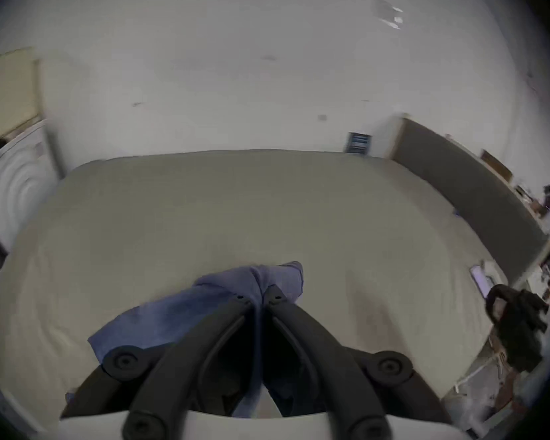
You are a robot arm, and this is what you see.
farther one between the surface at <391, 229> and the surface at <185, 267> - The surface at <391, 229>.
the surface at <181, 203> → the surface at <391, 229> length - 679mm.
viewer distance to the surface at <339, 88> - 815mm.
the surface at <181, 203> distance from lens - 525mm.
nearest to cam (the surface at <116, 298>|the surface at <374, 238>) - The surface at <116, 298>.
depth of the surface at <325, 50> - 661mm.
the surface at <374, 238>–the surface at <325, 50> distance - 901mm.
